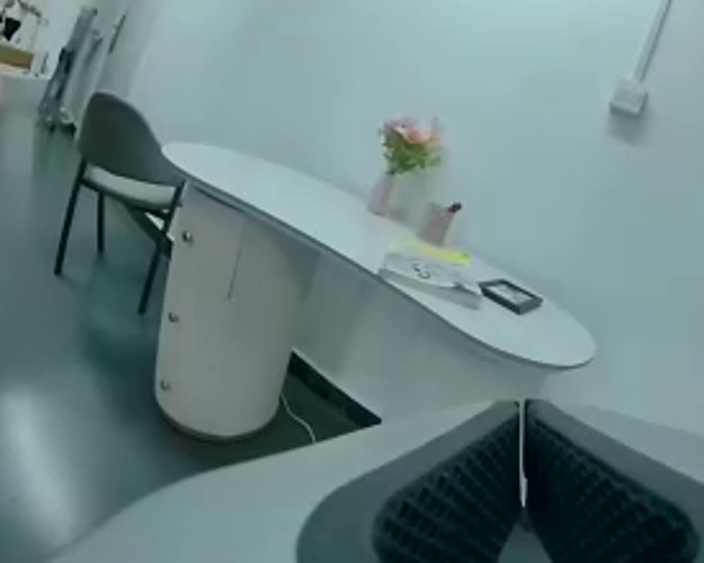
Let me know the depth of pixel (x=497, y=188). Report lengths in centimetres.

Maybe 105.3 cm.

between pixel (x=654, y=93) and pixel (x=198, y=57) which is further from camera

That's pixel (x=198, y=57).

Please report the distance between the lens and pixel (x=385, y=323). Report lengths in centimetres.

Around 135.1 cm.

